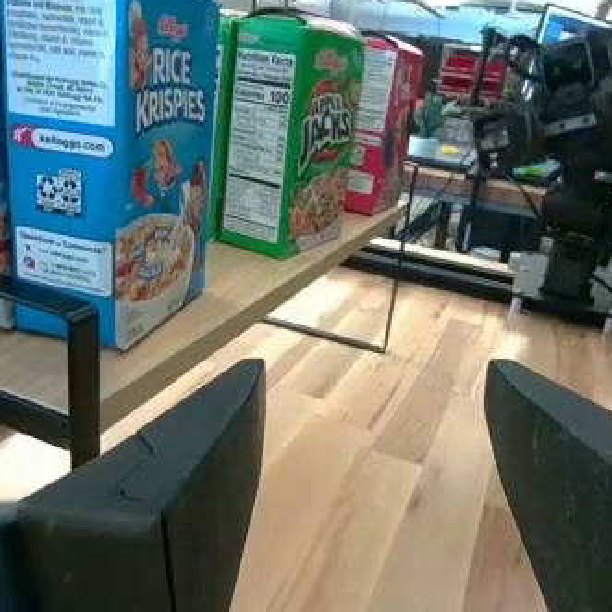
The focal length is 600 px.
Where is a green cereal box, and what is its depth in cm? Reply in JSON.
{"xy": [298, 48], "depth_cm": 28.8}
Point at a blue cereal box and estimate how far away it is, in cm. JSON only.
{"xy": [110, 26], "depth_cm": 16.8}
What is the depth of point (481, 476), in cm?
40.9
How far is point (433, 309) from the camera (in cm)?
70.1
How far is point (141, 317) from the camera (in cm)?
21.1
